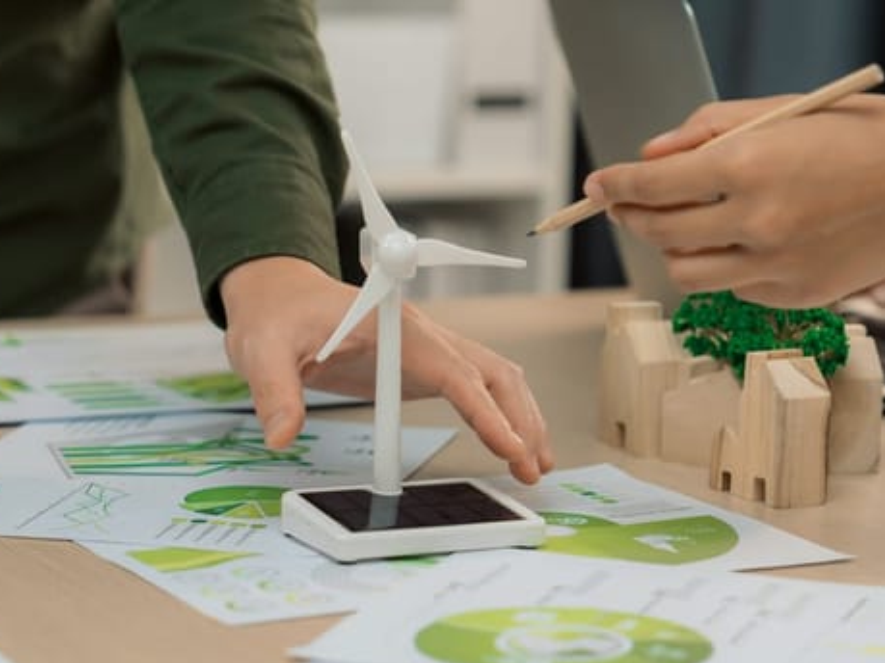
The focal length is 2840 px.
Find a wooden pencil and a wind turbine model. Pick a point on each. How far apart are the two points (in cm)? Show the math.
Wooden pencil: at (774, 114), depth ≈ 115.2 cm
Wind turbine model: at (388, 498), depth ≈ 115.2 cm
Difference in the image plane ≈ 22.1 cm
Depth difference = 115.2 - 115.2 = 0.0 cm
Straight-line distance = √(difference in the image plane² + depth difference²) = √(22.1² + 0.0²) = 22.1 cm
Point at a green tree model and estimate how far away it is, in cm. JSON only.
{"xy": [758, 330], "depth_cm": 128.6}
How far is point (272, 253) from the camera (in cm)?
133.4
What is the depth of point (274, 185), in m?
1.374
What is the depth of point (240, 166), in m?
1.395
